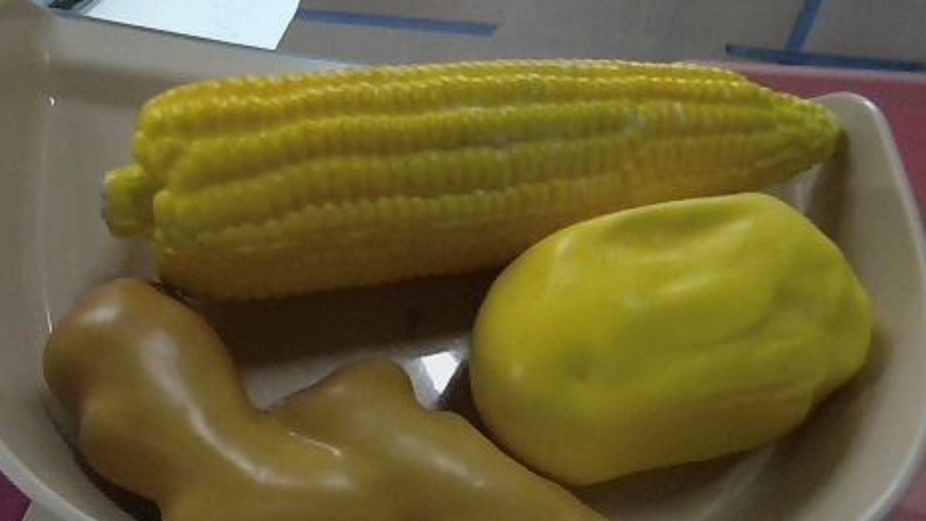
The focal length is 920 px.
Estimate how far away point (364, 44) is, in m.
0.717
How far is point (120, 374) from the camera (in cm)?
19.2
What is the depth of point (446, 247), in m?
0.208
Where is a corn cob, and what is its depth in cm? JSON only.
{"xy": [285, 183], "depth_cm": 19.7}
